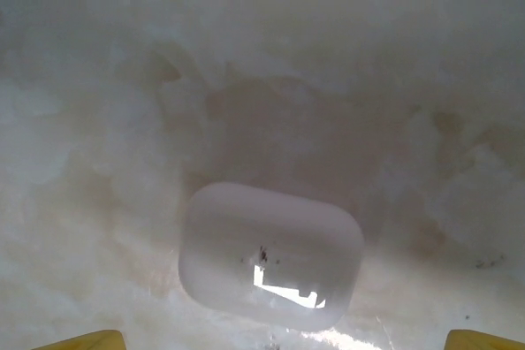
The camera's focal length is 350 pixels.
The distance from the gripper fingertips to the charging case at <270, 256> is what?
approximately 2.7 cm

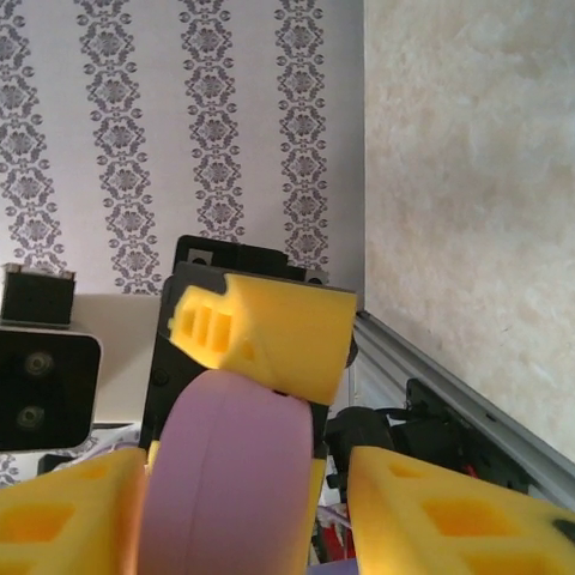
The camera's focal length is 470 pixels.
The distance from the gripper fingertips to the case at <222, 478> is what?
approximately 1.4 cm

